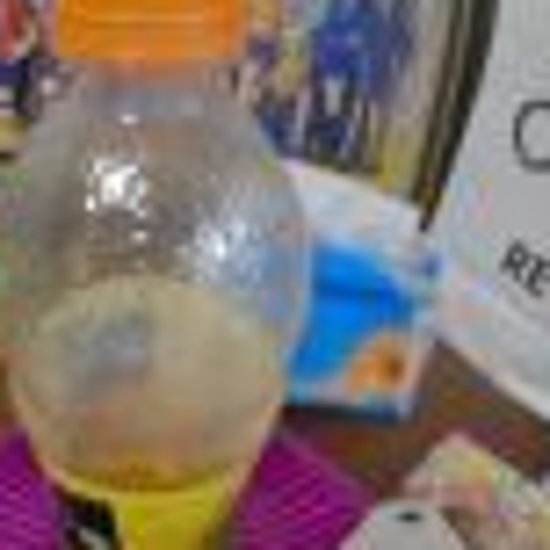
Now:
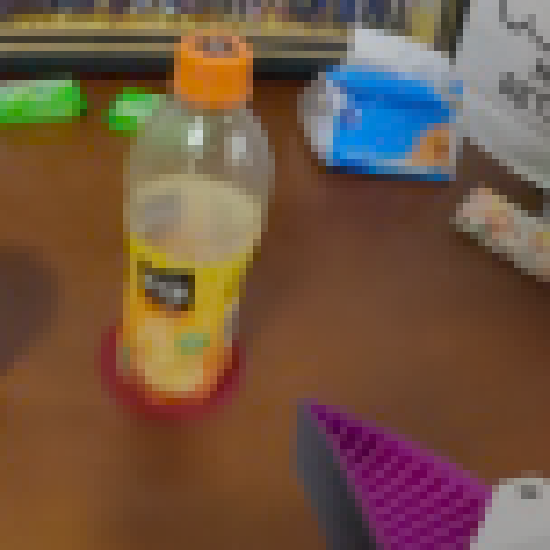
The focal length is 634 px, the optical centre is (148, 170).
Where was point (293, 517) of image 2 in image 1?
out of view
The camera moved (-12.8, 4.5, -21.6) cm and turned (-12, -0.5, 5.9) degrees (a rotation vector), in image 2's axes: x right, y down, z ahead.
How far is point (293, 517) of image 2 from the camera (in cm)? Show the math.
Same point in image 1: out of view, so can't triangulate
Depth by eye ≈ 29.8 cm
